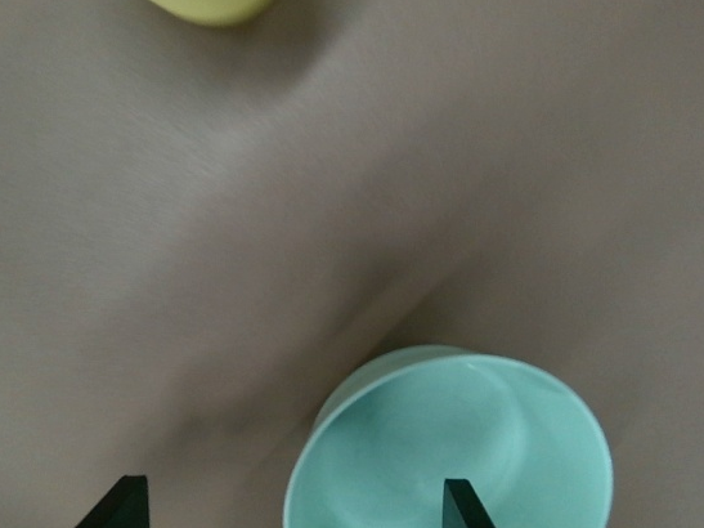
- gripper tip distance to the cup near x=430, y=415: 8 centimeters
